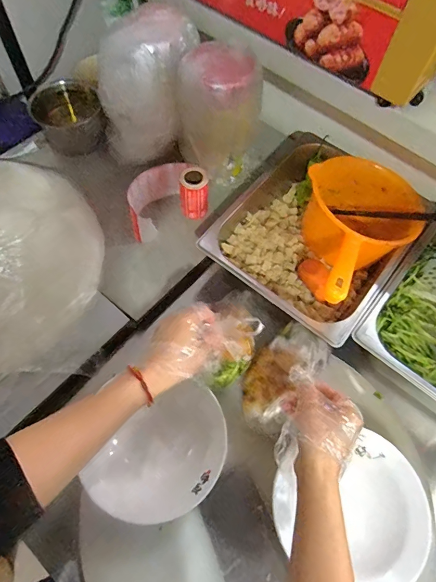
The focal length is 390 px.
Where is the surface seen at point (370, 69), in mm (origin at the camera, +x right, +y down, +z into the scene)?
(195, -283, 495)

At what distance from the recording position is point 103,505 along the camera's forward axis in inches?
18.91

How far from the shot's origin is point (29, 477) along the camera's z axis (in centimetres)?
34.6

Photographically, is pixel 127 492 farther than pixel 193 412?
No

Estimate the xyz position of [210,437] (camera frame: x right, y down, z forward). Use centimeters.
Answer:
(-1.0, 20.2, 53.3)

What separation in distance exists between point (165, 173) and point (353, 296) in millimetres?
383

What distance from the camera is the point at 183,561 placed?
0.499m

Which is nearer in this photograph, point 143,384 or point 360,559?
point 143,384

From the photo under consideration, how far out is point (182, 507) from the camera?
0.476 metres

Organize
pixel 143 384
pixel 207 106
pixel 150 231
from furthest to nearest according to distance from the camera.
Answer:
1. pixel 150 231
2. pixel 207 106
3. pixel 143 384

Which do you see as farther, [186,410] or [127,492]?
[186,410]

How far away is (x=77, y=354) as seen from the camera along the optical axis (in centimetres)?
54.7

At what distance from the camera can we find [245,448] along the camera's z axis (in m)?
0.542

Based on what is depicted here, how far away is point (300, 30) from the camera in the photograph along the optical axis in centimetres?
52.7

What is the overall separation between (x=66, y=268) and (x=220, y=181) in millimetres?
317

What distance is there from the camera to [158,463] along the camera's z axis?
52.0 centimetres

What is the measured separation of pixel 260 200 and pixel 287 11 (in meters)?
0.309

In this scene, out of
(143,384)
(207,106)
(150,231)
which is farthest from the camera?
(150,231)

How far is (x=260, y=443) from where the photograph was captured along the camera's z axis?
21.30 inches

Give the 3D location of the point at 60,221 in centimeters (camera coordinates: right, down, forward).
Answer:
(-26.4, -11.6, 64.7)

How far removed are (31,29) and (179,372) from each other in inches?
29.47

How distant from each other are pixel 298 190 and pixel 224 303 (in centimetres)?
29.9

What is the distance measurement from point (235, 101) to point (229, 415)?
0.468m
